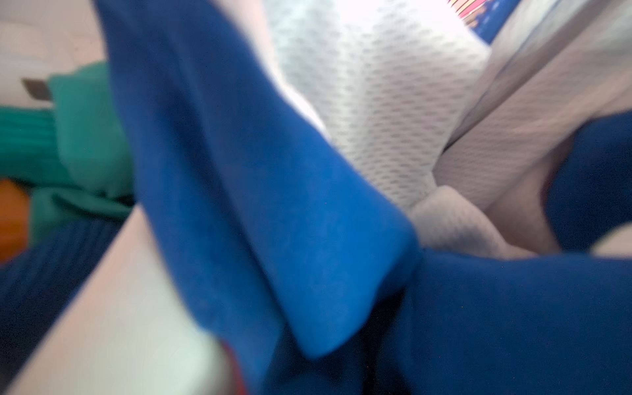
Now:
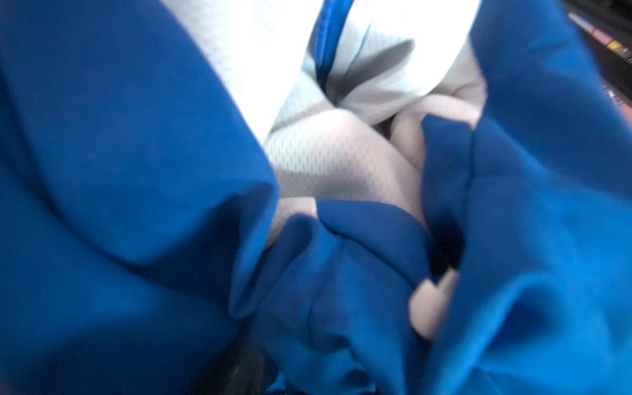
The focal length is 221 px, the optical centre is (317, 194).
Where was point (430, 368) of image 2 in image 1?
moved
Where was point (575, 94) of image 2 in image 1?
out of view
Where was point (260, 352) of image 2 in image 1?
moved
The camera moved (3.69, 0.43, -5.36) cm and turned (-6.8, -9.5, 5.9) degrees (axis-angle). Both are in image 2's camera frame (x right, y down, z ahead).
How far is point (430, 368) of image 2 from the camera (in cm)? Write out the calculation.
In image 1: it moved, so can't triangulate
Estimated depth ≈ 5.8 cm
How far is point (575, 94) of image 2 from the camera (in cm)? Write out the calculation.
In image 1: out of view, so can't triangulate
Estimated depth ≈ 6.0 cm
